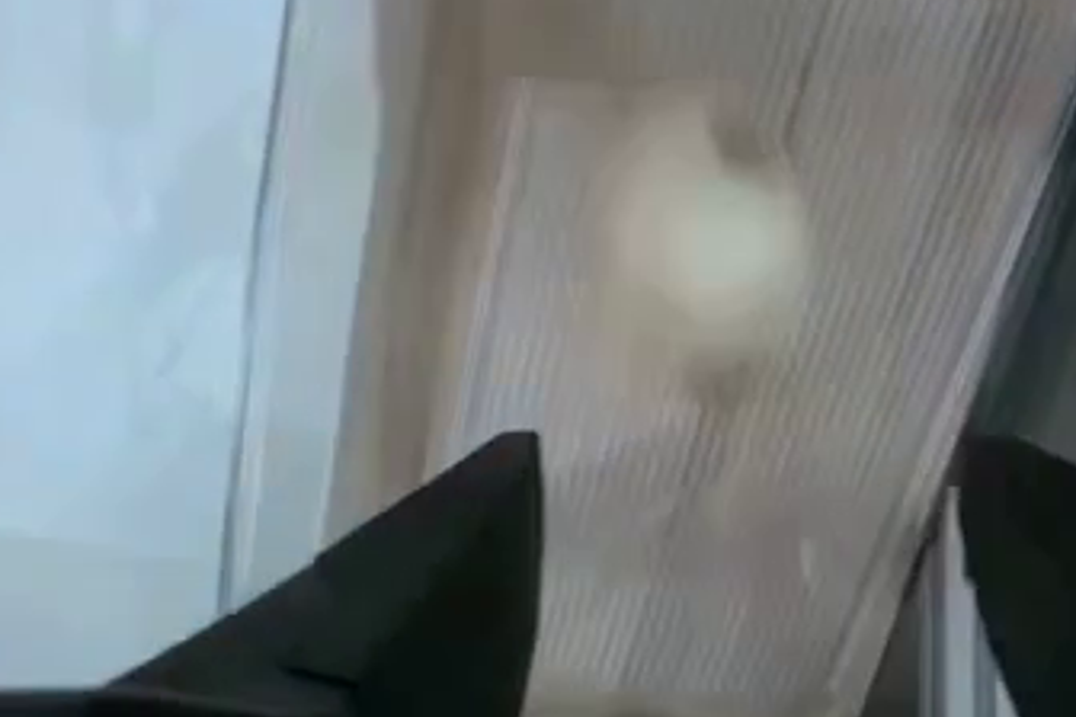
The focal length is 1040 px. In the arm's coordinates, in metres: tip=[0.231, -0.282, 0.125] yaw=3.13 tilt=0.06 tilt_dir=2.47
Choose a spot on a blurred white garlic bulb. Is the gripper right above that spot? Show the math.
Blurred white garlic bulb: at (712, 248)
Where the gripper would land: (674, 166)
Error right in the picture ≈ 0.009 m
Error up in the picture ≈ -0.019 m
Picture right, in the arm's axes = (cos(yaw), sin(yaw)) = (cos(3.13), sin(3.13)) = (-1.000, 0.012)
Picture up, in the arm's axes = (-sin(yaw), cos(yaw)) = (-0.012, -1.000)
Move = error right × picture right + error up × picture up = 0.009 × (-1.000, 0.012) + (-0.019) × (-0.012, -1.000) = (-0.009, 0.019) m
Goal = tip + move = (0.231, -0.282) + (-0.009, 0.019) = (0.222, -0.263) m
Length of the move = √((-0.009)² + 0.019²) = 0.021 m
Lined up (within 0.02 m)? 0.021 ≥ 0.02, so no
